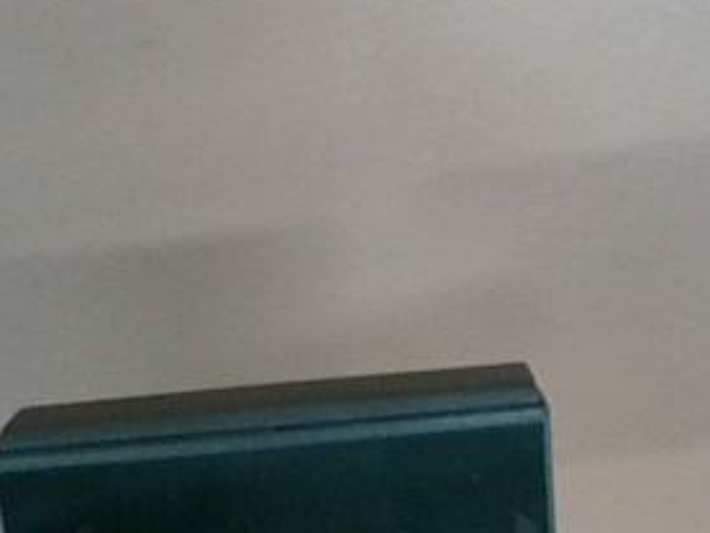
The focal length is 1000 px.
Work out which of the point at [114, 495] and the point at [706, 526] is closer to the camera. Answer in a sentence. Checking the point at [114, 495] against the point at [706, 526], the one with less depth is the point at [114, 495].
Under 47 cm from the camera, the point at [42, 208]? yes
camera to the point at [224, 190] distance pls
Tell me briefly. The point at [224, 190] is at a depth of 23.7 cm.
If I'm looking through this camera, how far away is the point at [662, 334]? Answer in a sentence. From the lens, the point at [662, 334] is about 25.9 cm away.
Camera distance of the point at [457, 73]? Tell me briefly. The depth of the point at [457, 73] is 22.7 cm.
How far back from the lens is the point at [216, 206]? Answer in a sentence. The point at [216, 206] lies at roughly 23.9 cm from the camera.
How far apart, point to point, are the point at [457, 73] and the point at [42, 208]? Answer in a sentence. The actual distance between the point at [457, 73] and the point at [42, 208] is close to 10.3 cm.
